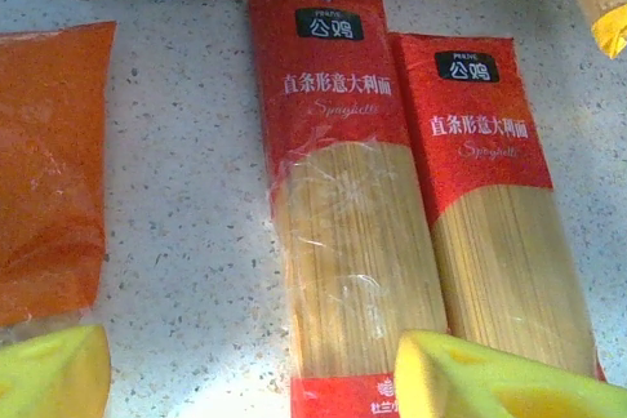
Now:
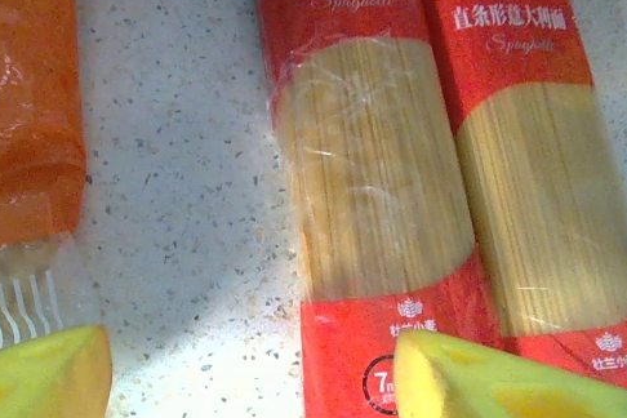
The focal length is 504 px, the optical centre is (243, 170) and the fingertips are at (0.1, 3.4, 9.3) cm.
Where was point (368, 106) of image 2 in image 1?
[355, 202]
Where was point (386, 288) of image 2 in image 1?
[368, 368]
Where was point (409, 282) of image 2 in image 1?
[388, 363]
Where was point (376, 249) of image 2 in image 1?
[359, 332]
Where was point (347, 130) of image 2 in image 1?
[337, 224]
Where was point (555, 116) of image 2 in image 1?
[518, 215]
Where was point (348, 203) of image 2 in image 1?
[336, 289]
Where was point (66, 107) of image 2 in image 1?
[92, 194]
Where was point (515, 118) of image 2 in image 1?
[483, 215]
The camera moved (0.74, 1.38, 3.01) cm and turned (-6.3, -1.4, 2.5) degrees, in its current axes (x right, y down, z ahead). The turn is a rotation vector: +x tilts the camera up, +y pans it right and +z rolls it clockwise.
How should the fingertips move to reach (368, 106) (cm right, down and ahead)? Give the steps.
In image 1: (355, 202)
Lens distortion: small
Without the rotation = (355, 202) rotated by (6.3, 1.4, -2.5) degrees = (368, 141)
Parallax in y = 141 - 106 = 35 px
Pixels from centre = 141 - 170 = -29 px
Depth = (focal length * move down - pixels from centre * move ahead) / parallax = (504 * 1.38 - (-29) * 3.01) / 35 = (695.52 - (-87.29)) / 35 = 782.81 / 35 = 22.4 cm
Right of the camera = (x - centre x) * depth / focal length = (368 - 243) * 22.4 / 504 = 5.6 cm
Down from the camera = (y - centre y) * depth / focal length = (106 - 170) * 22.4 / 504 = -2.8 cm
Offset = (right, down, depth) - fingertips = (5.6, -2.8, 22.4) - (0.1, 3.4, 9.3) = (5.5, -6.2, 13.1) cm
Between the fingers? no
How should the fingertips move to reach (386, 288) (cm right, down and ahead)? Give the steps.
In image 1: (368, 368)
Lens distortion: small, but the parallax is too slight for a reliable depth
Depth ≈ 19.5 cm
Right of the camera = (x - centre x) * depth / focal length = (386 - 243) * 19.5 / 504 = 5.5 cm
Down from the camera = (y - centre y) * depth / focal length = (288 - 170) * 19.5 / 504 = 4.6 cm
Offset = (right, down, depth) - fingertips = (5.5, 4.6, 19.5) - (0.1, 3.4, 9.3) = (5.4, 1.2, 10.2) cm
Between the fingers? no
